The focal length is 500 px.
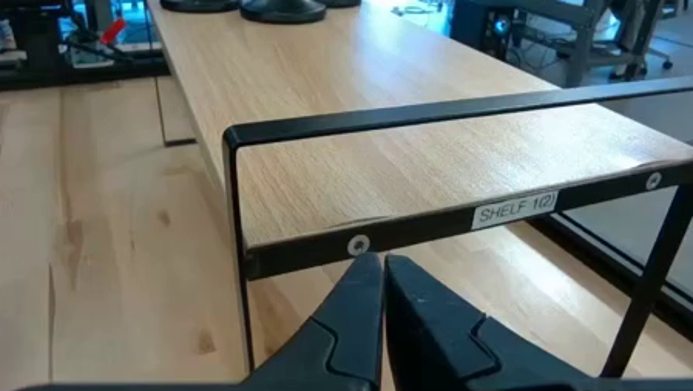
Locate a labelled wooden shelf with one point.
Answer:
(454, 152)

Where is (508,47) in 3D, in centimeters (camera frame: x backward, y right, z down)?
(-335.4, 108.3, -98.9)

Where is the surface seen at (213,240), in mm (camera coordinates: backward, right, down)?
(-390, -103, 35)

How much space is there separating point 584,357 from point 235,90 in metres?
0.259

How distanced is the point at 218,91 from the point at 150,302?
15.7cm

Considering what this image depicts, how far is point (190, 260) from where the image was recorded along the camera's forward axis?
368 mm

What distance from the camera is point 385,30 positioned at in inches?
14.77

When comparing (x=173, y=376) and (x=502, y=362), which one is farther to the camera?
(x=173, y=376)

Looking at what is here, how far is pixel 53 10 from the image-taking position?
2.020 feet

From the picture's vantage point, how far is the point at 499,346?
0.066 m

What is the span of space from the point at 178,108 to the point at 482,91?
43.6 cm

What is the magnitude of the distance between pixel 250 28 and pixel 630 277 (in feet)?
1.078

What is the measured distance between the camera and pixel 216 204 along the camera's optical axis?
0.433 m

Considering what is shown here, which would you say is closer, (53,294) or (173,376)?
(173,376)

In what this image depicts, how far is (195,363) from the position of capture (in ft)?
0.941

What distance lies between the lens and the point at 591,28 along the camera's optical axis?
2817 mm

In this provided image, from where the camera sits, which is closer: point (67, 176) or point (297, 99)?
point (297, 99)

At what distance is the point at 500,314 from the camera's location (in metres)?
0.333
